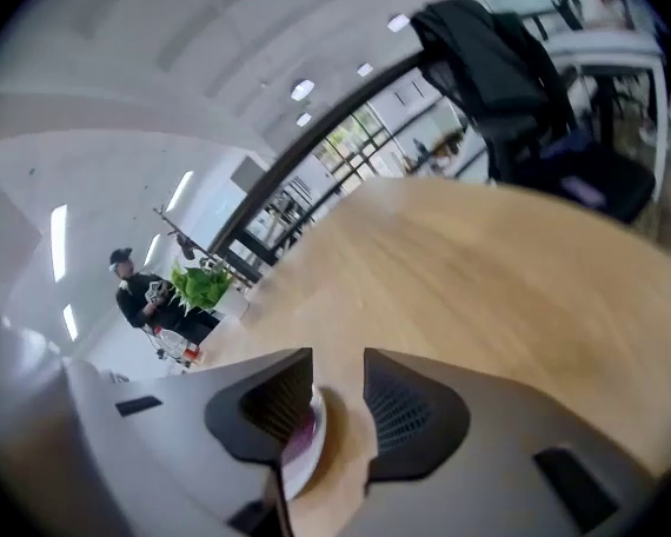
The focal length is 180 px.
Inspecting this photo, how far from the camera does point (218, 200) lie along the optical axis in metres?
4.359

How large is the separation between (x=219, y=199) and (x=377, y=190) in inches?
216.78

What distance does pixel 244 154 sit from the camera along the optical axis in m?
3.996

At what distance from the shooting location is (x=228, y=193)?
4.379 m

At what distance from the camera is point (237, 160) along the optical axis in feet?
13.161

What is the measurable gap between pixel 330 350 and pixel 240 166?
18.109 ft

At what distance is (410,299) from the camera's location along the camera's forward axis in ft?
0.585

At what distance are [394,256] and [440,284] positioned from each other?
84 millimetres

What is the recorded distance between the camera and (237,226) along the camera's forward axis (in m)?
0.639

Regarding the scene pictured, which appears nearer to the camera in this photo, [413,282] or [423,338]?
[423,338]

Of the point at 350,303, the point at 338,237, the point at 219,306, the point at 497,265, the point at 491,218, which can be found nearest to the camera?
the point at 497,265

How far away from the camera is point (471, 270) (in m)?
0.146

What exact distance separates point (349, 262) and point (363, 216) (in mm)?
139

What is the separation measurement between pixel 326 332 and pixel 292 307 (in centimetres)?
13.5

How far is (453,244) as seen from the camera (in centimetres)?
17.8

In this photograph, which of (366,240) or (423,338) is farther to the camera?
(366,240)

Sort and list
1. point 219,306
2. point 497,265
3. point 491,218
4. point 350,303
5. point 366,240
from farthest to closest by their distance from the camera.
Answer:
point 219,306 → point 366,240 → point 350,303 → point 491,218 → point 497,265

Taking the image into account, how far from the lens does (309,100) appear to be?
174.80 inches

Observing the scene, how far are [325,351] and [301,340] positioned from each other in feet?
0.194

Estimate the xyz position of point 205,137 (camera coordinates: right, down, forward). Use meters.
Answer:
(-1.605, -1.609, 1.580)

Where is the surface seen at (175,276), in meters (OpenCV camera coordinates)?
(-0.489, 0.027, 0.438)

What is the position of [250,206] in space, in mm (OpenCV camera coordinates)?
(-319, -230, 604)

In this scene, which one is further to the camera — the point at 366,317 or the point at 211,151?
the point at 211,151
